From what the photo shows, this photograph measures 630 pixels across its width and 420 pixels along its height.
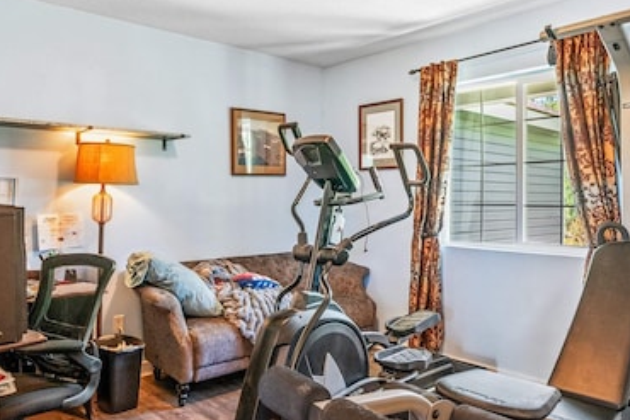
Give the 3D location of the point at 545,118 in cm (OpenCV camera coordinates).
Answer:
(163, -65, 377)

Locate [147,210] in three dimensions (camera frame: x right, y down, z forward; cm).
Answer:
(-128, 0, 407)

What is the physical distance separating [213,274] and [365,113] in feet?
6.47

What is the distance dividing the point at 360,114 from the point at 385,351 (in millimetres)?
2483

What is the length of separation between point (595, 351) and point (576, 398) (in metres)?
0.23

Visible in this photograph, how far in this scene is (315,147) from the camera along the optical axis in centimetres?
246

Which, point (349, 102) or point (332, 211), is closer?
point (332, 211)

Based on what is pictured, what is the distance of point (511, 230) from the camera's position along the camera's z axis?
12.8ft

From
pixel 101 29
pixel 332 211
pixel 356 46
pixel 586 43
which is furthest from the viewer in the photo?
pixel 356 46

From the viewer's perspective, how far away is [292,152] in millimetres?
2627

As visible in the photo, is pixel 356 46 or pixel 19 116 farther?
pixel 356 46

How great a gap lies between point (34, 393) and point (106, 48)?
101 inches

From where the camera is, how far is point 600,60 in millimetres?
3148

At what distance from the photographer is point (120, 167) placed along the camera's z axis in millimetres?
3582

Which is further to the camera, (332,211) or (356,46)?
(356,46)

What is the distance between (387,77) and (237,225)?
1.83m

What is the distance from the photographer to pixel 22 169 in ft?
11.6

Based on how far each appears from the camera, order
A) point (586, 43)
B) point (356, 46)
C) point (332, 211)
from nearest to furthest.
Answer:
point (332, 211) < point (586, 43) < point (356, 46)

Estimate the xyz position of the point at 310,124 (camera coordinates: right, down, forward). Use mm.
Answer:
(-41, -823, 5186)

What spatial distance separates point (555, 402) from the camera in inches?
68.7

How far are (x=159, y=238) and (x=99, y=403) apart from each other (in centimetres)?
129

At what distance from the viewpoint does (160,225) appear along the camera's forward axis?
4.14 m

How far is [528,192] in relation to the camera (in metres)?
3.84
